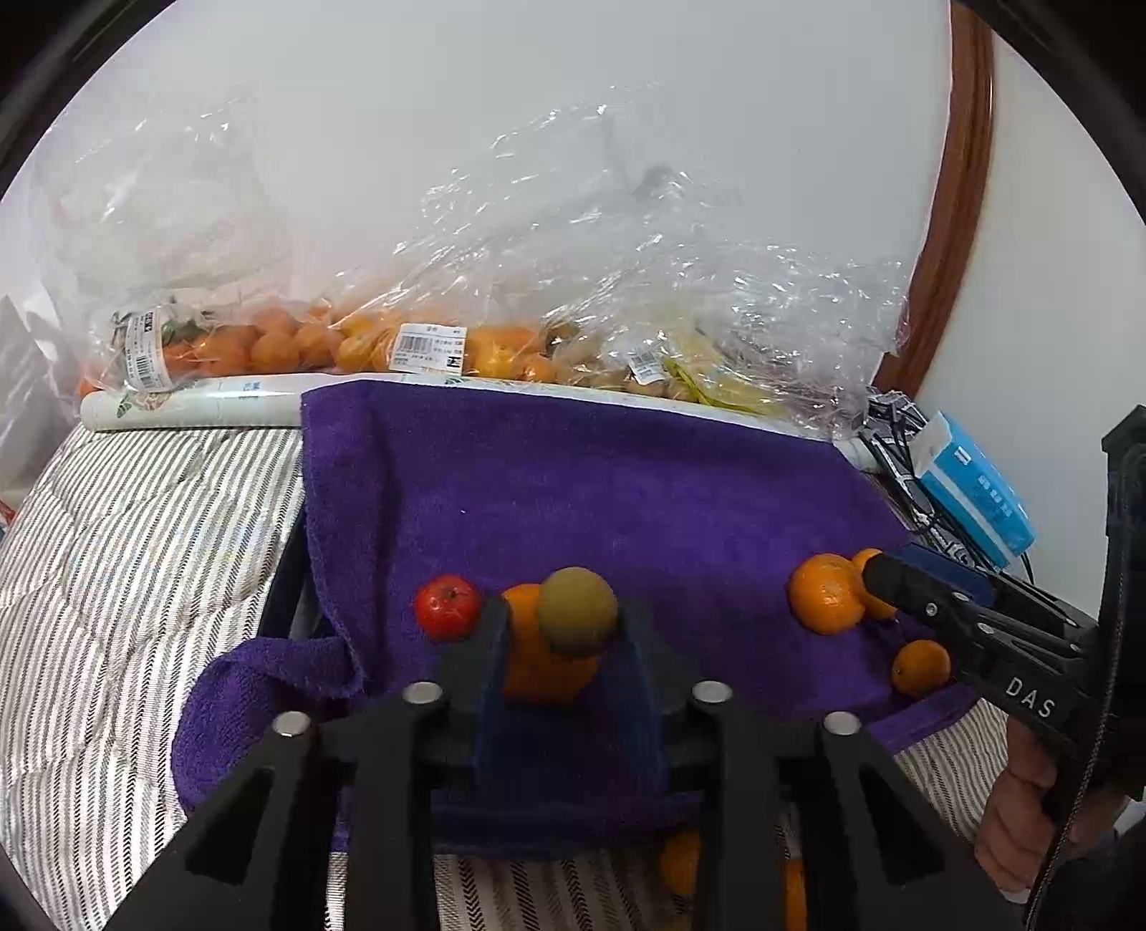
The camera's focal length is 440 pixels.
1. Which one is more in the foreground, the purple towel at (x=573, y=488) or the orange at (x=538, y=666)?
The orange
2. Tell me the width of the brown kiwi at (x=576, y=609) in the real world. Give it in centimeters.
2.1 centimeters
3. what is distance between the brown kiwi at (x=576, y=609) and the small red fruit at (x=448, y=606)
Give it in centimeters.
5.6 centimeters
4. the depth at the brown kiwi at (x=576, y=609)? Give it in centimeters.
11.1 centimeters
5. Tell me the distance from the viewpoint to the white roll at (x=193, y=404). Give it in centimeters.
20.0 centimeters
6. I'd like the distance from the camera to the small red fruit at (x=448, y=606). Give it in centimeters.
14.5 centimeters
